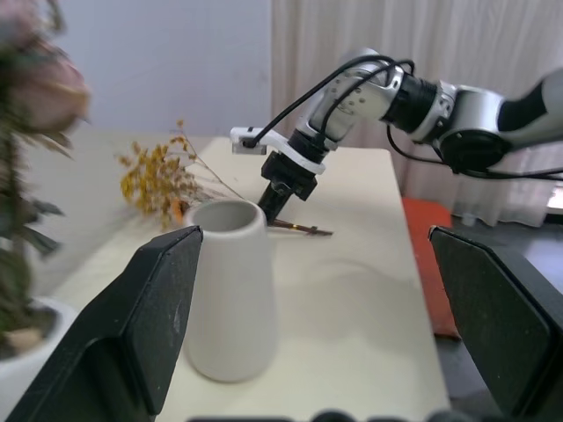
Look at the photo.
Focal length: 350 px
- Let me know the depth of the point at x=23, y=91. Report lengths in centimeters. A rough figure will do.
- 14 centimeters.
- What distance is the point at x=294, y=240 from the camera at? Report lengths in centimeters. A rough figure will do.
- 46 centimeters.
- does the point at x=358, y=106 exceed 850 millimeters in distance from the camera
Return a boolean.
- False
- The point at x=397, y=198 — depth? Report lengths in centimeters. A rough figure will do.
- 56 centimeters.
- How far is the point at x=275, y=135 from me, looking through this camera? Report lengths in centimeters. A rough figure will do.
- 41 centimeters.
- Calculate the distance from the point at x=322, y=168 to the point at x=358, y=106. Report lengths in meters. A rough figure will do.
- 0.08 meters.
